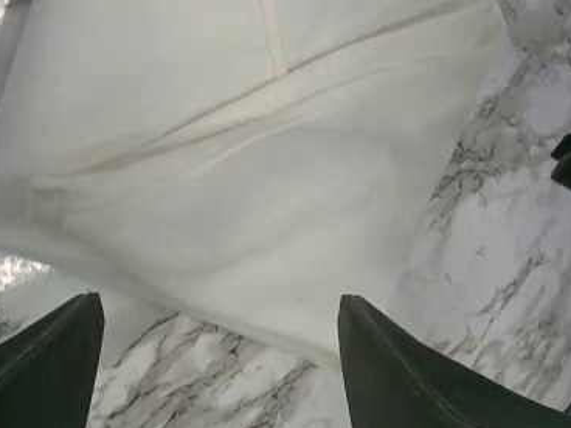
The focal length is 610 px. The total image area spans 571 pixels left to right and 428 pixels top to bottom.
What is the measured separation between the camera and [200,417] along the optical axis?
0.276 metres

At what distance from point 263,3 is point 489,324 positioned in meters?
0.322

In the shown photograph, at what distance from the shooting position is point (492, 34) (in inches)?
15.13

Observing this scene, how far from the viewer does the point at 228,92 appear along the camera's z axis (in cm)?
25.1

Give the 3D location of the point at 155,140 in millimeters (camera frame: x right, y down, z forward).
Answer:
(-49, -28, 229)

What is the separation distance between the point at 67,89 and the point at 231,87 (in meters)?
0.077

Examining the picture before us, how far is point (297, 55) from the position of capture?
27.5 centimetres

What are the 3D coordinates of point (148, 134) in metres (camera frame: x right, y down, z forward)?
(-0.052, -0.030, 0.226)

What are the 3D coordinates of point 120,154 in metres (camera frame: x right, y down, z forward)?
(-0.059, -0.021, 0.213)

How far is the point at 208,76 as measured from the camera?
0.242 meters

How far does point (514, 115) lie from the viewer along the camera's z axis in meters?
0.436

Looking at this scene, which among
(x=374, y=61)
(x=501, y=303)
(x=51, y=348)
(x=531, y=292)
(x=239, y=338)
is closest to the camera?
(x=51, y=348)

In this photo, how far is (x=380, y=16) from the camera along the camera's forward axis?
12.24 inches

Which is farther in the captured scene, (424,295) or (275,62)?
(424,295)

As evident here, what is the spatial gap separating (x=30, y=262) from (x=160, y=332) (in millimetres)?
67

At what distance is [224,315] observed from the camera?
244mm

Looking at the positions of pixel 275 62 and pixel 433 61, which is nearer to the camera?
pixel 275 62

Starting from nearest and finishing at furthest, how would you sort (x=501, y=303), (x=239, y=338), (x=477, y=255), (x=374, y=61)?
(x=239, y=338) < (x=374, y=61) < (x=477, y=255) < (x=501, y=303)

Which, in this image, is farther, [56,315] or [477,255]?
[477,255]

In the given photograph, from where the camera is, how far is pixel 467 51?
368 mm

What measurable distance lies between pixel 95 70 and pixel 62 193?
44mm

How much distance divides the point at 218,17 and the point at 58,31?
7.1cm

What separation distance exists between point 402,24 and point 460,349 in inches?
9.42
